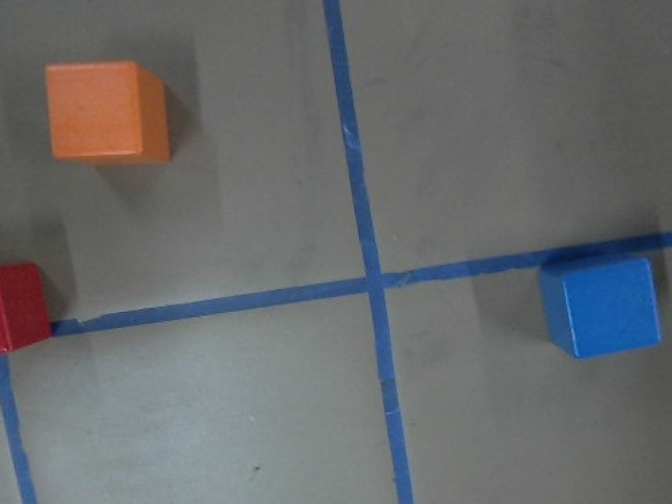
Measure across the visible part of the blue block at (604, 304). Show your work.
Physical size ≈ 6.3 cm
Endpoints: (546, 314), (655, 296)
Size in the image = √((655 − 546)² + (314 − 296)²) = 110 px
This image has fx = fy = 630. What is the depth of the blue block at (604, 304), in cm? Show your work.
Distance from the camera = focal length × physical size / size in the image = 630 × 6.3 / 110 = 36.1 cm
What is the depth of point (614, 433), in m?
0.407
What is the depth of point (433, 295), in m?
0.396
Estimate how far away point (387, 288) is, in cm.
39.6
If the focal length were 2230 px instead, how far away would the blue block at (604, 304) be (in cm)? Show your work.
Distance from the camera = focal length × physical size / size in the image = 2230 × 6.3 / 110 = 127.7 cm
